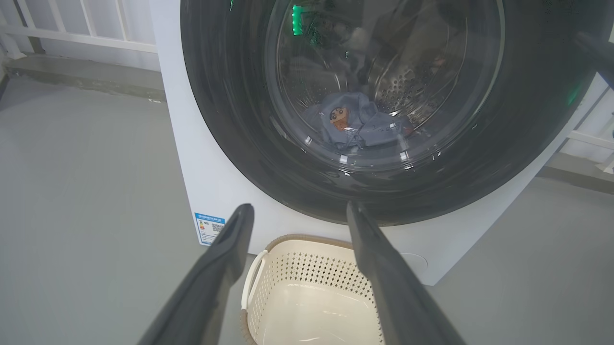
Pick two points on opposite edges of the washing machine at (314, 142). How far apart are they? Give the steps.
Physical size ≈ 55.4 cm
Opposite edges: (175, 142), (561, 142)
Size in the image = 561 - 175 = 386 px
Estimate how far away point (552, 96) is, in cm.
23.7
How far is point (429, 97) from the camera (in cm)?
34.1
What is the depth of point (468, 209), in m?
0.382
